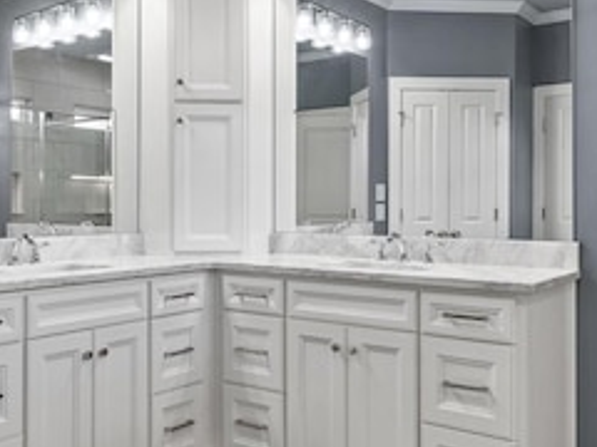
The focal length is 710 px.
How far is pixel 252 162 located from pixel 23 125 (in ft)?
3.49

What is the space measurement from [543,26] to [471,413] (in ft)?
4.84

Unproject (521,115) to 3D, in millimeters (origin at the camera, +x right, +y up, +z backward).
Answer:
(847, 424, -2841)

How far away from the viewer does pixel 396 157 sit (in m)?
3.16

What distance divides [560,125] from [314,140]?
1.12 meters

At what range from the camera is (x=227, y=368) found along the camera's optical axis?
301cm

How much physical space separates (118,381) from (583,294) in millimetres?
1744

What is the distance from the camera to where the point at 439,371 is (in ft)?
8.04

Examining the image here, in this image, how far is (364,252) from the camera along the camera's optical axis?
328cm

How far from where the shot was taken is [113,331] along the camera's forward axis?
8.47 ft

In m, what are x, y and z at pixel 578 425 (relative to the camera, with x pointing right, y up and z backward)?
(1.01, -0.74, -2.74)

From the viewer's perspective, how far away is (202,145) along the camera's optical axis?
3365 millimetres

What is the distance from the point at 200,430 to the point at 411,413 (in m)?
0.94

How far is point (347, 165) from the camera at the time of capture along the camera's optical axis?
3.33 m

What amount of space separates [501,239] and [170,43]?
172 centimetres

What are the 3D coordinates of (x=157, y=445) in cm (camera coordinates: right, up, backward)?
(-56, -87, -278)

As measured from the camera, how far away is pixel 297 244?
3.48 m

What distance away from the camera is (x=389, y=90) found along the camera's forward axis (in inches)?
125
